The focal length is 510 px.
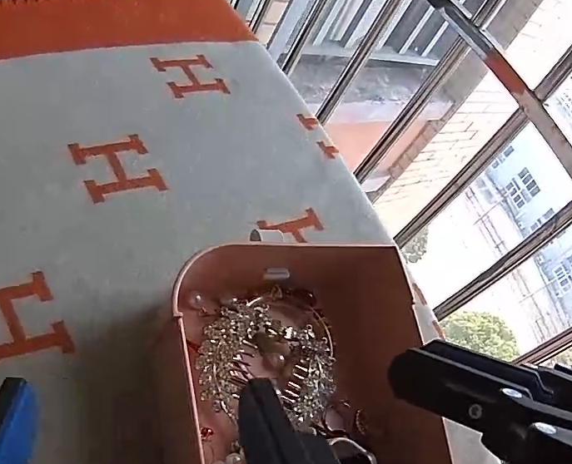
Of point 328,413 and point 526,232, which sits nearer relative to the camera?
point 328,413

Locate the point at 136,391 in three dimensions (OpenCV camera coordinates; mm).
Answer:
(-67, 75, 223)

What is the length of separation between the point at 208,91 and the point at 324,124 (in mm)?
491

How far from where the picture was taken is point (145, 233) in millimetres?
272

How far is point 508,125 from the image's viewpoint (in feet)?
1.866

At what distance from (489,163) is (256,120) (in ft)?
1.212

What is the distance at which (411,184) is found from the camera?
2.406ft

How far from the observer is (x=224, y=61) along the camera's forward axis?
388 mm

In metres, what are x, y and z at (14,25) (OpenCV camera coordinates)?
(-0.190, -0.158, 0.316)

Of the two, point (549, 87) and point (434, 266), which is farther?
point (434, 266)

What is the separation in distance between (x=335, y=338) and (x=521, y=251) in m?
0.406

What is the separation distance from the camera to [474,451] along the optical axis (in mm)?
298

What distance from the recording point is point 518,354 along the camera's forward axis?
0.617 meters

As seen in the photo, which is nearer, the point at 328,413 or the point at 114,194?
the point at 328,413

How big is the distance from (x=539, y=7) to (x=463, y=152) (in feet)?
0.713

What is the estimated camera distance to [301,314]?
27.7cm

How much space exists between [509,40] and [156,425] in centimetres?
56.7

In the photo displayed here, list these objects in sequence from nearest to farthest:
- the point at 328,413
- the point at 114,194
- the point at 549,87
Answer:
the point at 328,413 < the point at 114,194 < the point at 549,87

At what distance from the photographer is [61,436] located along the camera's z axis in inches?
7.67

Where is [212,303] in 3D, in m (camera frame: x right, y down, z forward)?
(-0.037, 0.037, 0.260)

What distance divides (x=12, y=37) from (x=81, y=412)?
26.7cm

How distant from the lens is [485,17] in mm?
555

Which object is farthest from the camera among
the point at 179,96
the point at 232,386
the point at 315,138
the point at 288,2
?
the point at 288,2
